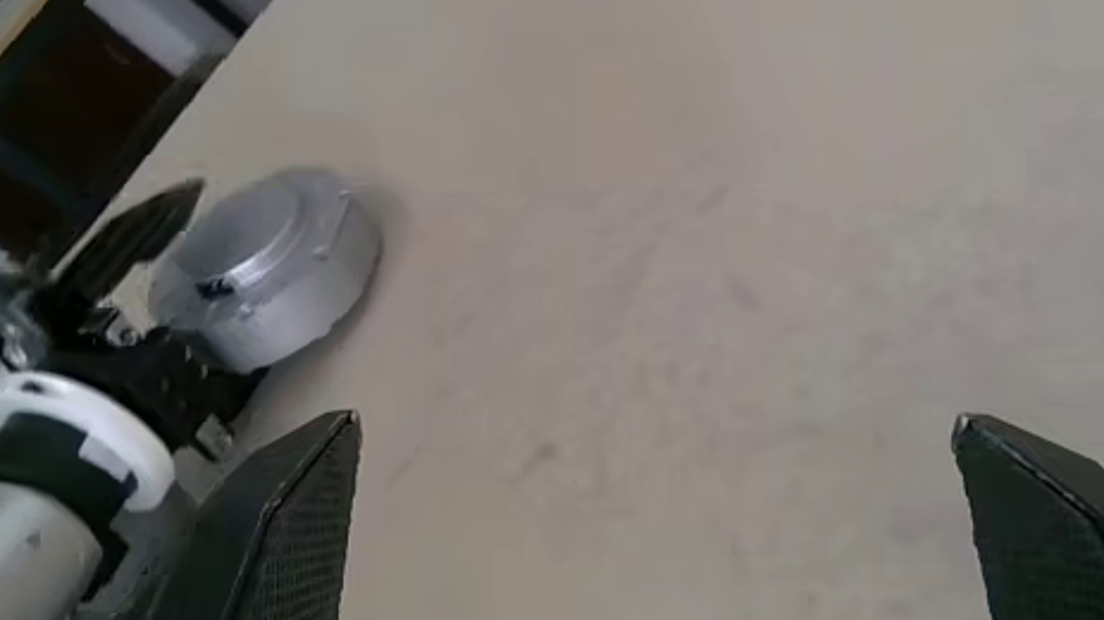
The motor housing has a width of 8 cm.
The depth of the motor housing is 36 cm.
